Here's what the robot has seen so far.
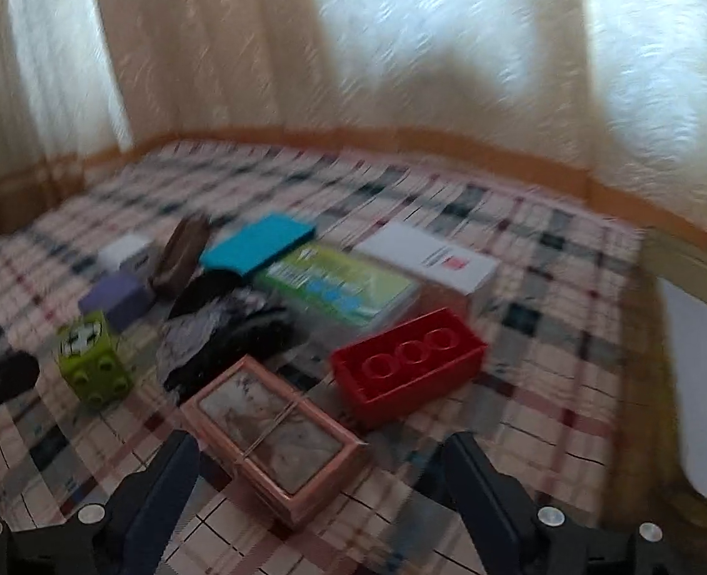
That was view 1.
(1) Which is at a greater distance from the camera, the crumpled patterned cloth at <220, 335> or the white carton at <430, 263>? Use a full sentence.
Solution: As for the crumpled patterned cloth at <220, 335> and the white carton at <430, 263>, the farther away is the white carton.
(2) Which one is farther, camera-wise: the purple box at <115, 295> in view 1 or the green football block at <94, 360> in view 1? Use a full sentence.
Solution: Looking at the purple box at <115, 295> in view 1 and the green football block at <94, 360> in view 1, the one further back is the purple box.
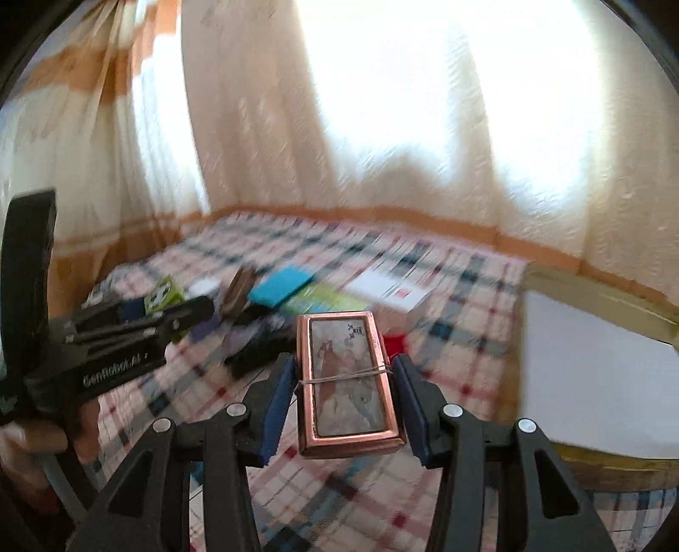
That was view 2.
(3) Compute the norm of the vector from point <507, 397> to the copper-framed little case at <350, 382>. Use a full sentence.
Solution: Point <507, 397> and the copper-framed little case at <350, 382> are 4.4 inches apart.
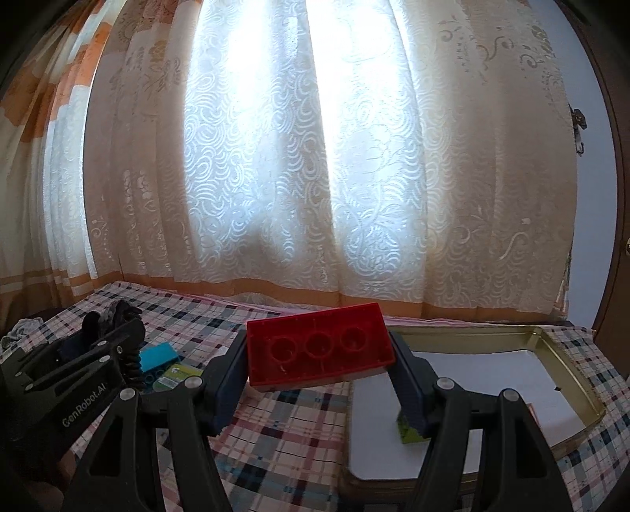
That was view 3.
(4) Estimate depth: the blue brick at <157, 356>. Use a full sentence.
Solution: The camera sees the blue brick at <157, 356> at a depth of 9.1 inches.
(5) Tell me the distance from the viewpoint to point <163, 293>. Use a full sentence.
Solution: The camera sees point <163, 293> at a depth of 18.1 inches.
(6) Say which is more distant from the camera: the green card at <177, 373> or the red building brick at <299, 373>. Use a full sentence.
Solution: Ranking the green card at <177, 373> and the red building brick at <299, 373> by depth, the farther comes out as the green card.
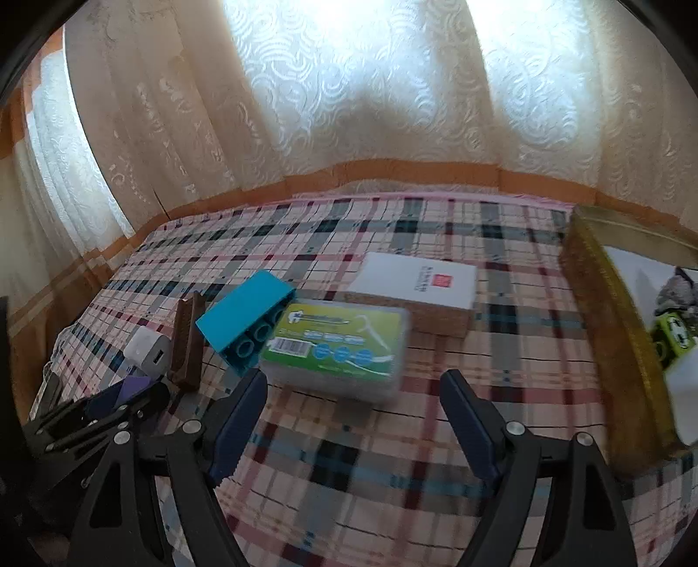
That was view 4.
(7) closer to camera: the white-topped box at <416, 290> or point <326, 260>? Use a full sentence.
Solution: Of the white-topped box at <416, 290> and point <326, 260>, the shallower in depth is the white-topped box at <416, 290>.
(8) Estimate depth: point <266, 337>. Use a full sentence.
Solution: In camera coordinates, point <266, 337> has a depth of 6.5 inches.
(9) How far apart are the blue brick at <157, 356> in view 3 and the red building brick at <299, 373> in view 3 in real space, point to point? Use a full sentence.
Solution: A straight line from the blue brick at <157, 356> in view 3 to the red building brick at <299, 373> in view 3 would be 9.4 inches long.
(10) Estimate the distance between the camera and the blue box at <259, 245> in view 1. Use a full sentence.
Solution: The depth of the blue box at <259, 245> in view 1 is 8.7 inches.
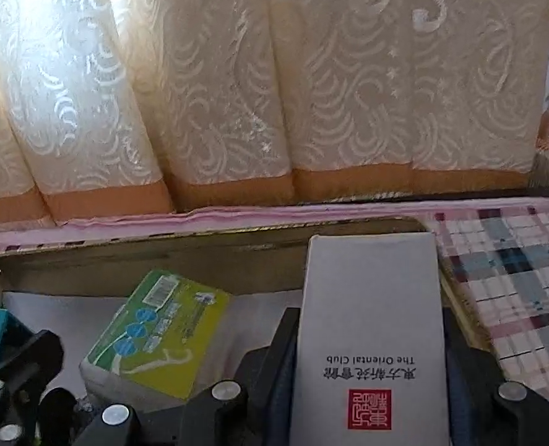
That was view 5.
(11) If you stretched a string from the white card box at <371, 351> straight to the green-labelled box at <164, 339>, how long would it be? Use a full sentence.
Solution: The distance separating the white card box at <371, 351> and the green-labelled box at <164, 339> is roughly 3.6 inches.
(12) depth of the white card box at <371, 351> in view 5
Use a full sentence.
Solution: Looking through the camera, the white card box at <371, 351> in view 5 is about 3.7 inches away.
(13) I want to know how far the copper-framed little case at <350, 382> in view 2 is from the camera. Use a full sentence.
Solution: The copper-framed little case at <350, 382> in view 2 lies at roughly 4.0 inches from the camera.
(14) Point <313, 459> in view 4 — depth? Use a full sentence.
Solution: Relative to the camera, point <313, 459> in view 4 sits at a depth of 4.7 inches.
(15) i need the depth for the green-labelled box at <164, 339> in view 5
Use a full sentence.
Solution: The z-distance from the camera to the green-labelled box at <164, 339> in view 5 is 5.8 inches.
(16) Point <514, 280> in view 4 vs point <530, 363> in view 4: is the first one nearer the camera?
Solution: No
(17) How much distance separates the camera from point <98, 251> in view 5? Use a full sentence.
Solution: The picture puts point <98, 251> in view 5 at a depth of 8.2 inches.
